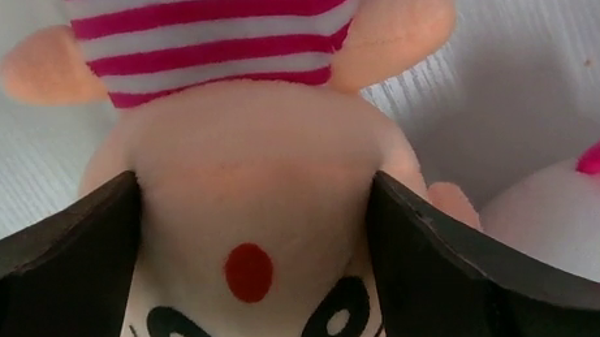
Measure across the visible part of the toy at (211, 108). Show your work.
True size ≈ 12.2 cm
Edges: (0, 76), (404, 138)
Size in pixels = sqrt((404 - 0)^2 + (138 - 76)^2) = 409 px
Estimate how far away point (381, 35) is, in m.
0.141
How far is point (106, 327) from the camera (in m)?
0.112
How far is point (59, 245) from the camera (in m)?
0.090
